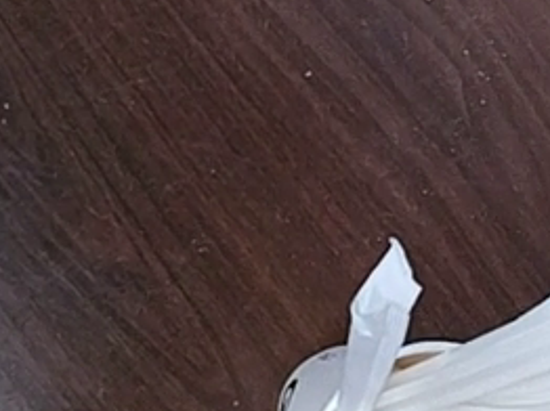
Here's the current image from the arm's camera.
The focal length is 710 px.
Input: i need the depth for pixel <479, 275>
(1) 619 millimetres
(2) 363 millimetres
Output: (2)
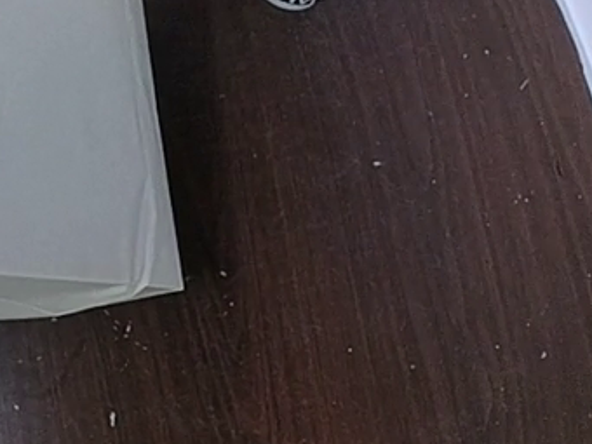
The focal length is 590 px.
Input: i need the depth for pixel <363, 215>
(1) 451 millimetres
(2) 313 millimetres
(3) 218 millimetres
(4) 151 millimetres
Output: (1)
